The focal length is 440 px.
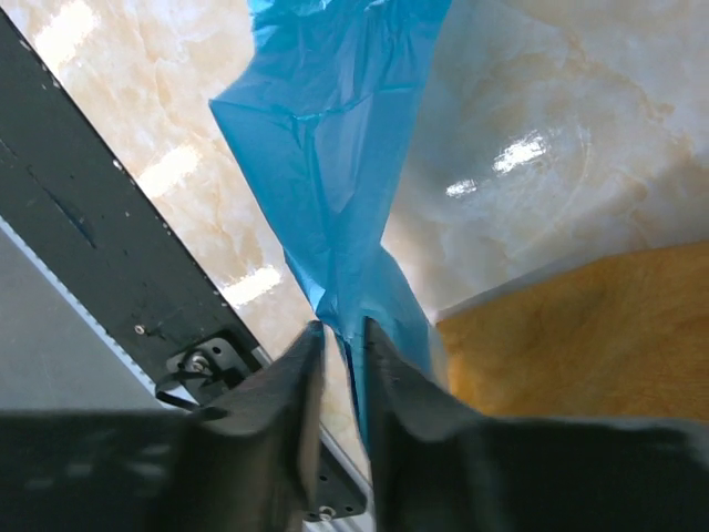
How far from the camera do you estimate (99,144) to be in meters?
0.265

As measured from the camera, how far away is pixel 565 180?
209mm

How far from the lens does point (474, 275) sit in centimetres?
24.5

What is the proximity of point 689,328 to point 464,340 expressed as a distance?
0.113 meters

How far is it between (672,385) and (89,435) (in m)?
0.165

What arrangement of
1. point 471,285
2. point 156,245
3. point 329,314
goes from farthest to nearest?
point 156,245 > point 471,285 > point 329,314

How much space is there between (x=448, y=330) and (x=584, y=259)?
0.269 feet

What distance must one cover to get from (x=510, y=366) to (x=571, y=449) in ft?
0.672

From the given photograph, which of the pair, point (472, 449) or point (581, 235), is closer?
point (472, 449)

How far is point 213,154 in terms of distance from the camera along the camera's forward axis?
250 mm

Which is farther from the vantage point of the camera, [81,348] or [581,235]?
[81,348]

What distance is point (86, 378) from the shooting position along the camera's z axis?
38.0cm

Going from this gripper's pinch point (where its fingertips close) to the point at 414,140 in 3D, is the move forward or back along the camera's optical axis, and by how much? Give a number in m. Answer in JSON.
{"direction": "forward", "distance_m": 0.069}

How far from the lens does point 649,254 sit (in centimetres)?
19.7

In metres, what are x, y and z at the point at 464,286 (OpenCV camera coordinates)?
(0.064, 0.010, 0.250)

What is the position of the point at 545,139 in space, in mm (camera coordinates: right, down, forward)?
(90, -61, 203)

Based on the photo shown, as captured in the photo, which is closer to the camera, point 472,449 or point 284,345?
point 472,449

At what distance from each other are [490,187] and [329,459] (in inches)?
9.86

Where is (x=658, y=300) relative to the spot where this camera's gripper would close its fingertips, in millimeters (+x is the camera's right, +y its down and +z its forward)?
(119, -8, 14)

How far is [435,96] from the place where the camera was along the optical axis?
0.676 feet

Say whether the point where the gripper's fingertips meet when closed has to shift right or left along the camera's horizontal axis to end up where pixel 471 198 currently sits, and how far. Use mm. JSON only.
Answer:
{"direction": "right", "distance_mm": 64}

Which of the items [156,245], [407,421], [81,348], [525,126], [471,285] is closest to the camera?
[407,421]

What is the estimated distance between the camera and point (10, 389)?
0.417 m

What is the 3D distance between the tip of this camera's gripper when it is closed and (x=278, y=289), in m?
0.144

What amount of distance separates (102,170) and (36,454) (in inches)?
11.34

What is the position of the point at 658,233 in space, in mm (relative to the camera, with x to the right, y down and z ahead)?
(149, -18, 210)

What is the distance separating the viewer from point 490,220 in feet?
0.748
